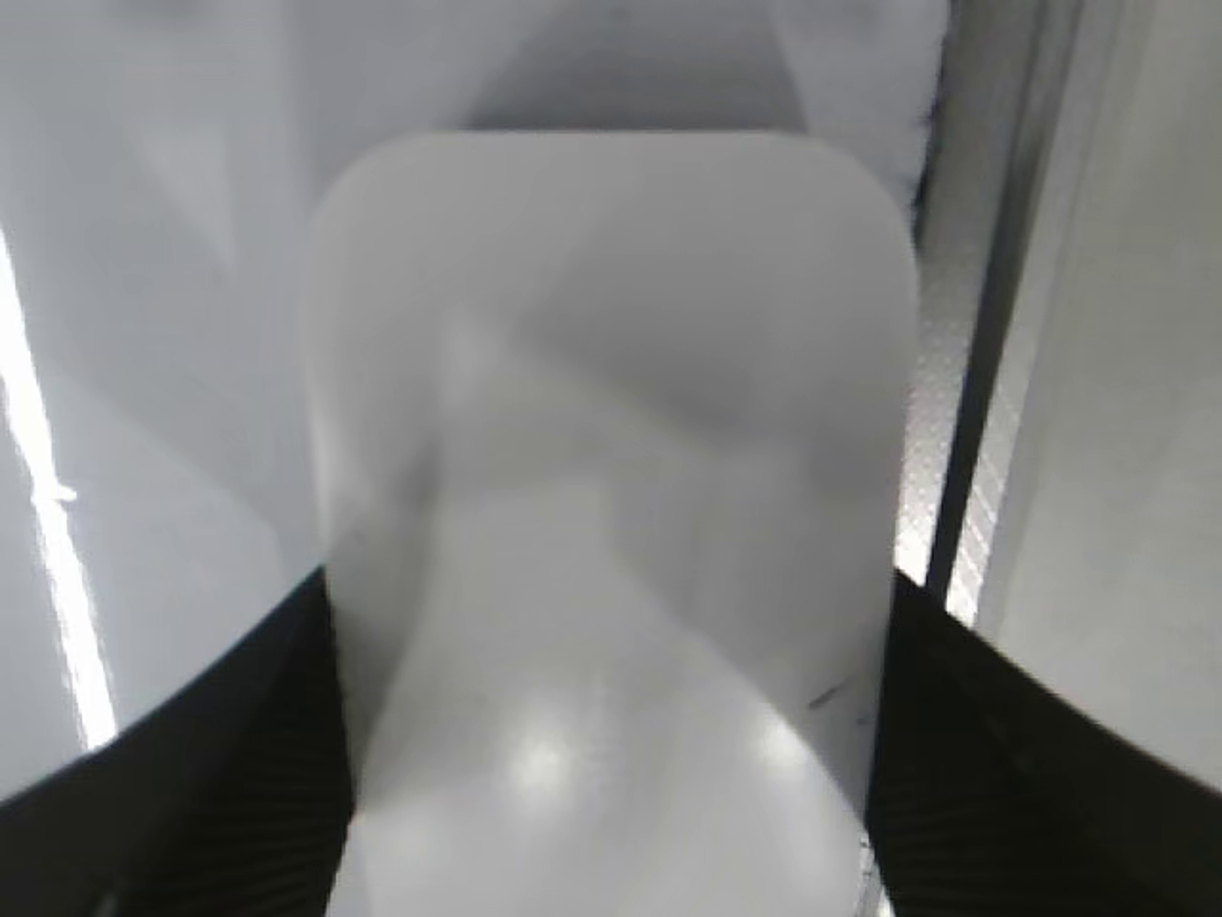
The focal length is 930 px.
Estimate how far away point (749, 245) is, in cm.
8.7
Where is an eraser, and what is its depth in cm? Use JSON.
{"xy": [611, 440], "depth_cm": 9.2}
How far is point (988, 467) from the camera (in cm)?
13.0
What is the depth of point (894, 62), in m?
0.107
